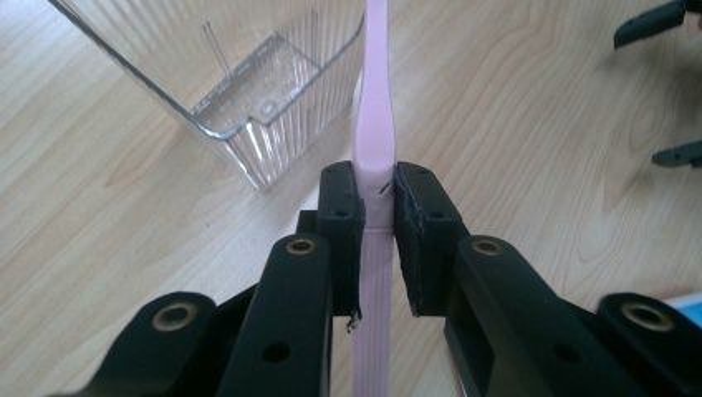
Of the spot at column 456, row 250 and the spot at column 664, row 194, which lies nearer to the camera?
spot at column 456, row 250

Would the spot at column 404, row 230 be more than 2 inches from the camera in this shot?
yes

What's the distance to the spot at column 72, row 243 from the camera position (inches)?
8.7

Tell me how far into the scene the spot at column 239, row 240 sits, measured from the camera. Report lengths in inches.
9.1

How far would I have to move to get from the spot at column 72, row 243 to the spot at column 456, row 250 in a straight line (inches)?
9.6

What's the spatial distance between the spot at column 664, row 194 and the spot at column 239, row 240 (inches)?
12.2

Where along the depth axis is the spot at column 441, row 217, counting from the camera (inches)?
3.2

What depth does the camera see the spot at column 10, row 214 at (inches)?
8.8

